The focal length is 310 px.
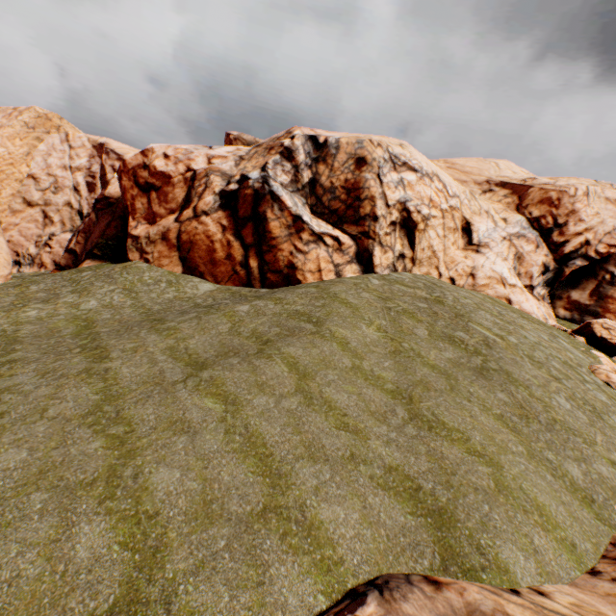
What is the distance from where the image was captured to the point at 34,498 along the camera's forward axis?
7.05 metres

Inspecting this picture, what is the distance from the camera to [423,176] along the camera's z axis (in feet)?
87.5

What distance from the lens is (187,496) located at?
7.43 metres

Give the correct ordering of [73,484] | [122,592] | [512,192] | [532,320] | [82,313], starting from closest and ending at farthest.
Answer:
1. [122,592]
2. [73,484]
3. [82,313]
4. [532,320]
5. [512,192]

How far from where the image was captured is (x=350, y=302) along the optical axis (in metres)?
19.0

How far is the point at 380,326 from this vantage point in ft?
56.5

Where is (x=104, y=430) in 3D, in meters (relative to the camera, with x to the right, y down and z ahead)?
(-6.08, 3.66, 9.20)

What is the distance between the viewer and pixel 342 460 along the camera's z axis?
29.6 feet

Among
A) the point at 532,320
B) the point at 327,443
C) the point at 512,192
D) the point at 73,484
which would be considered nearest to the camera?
the point at 73,484

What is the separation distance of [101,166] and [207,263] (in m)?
38.0

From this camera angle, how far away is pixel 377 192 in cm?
2459

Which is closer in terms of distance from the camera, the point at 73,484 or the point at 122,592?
the point at 122,592

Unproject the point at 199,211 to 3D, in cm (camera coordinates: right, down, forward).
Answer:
(-900, -804, 2561)

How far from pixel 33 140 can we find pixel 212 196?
50.6 metres

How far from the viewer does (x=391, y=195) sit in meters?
24.8

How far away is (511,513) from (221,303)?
17352mm

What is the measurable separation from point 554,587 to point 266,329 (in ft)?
42.2

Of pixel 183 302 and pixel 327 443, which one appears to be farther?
pixel 183 302

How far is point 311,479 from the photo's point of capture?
27.2 feet

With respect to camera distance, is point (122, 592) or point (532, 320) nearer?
point (122, 592)

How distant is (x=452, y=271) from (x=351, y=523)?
86.2ft

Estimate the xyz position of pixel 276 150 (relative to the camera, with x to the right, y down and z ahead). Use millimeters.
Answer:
(-2642, -13292, 26016)

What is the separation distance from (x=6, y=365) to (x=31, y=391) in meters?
3.73
